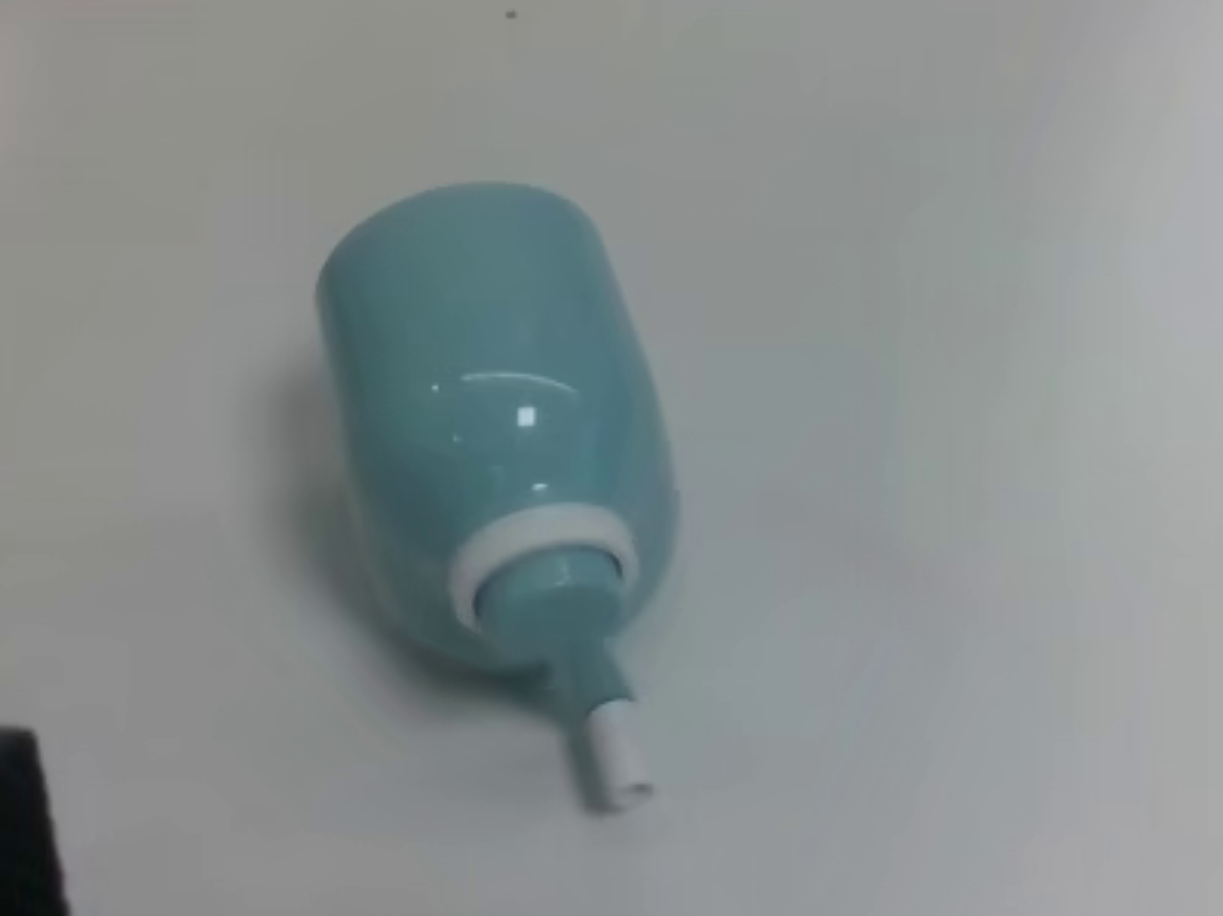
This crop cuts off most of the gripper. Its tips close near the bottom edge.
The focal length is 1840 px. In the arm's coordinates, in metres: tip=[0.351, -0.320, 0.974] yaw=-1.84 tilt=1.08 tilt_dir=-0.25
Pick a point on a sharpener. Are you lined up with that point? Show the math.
Sharpener: pixel (485, 442)
Spot straight below the gripper: below the picture
Offset right in the picture ~ -0.069 m
Offset up in the picture ~ 0.159 m
Picture right, in the arm's axes = (cos(yaw), sin(yaw)) = (cos(-1.84), sin(-1.84)) = (-0.266, -0.964)
Picture up, in the arm's axes = (-sin(yaw), cos(yaw)) = (0.964, -0.266)
Move = offset right * picture right + offset up * picture up = -0.069 * (-0.266, -0.964) + 0.159 * (0.964, -0.266) = (0.172, 0.024) m
New position = tip + move = (0.351, -0.320) + (0.172, 0.024) = (0.523, -0.296) m
Distance to move = sqrt(0.172**2 + 0.024**2) = 0.174 m
Lined up (within 0.02 m)? 0.174 >= 0.02, so no
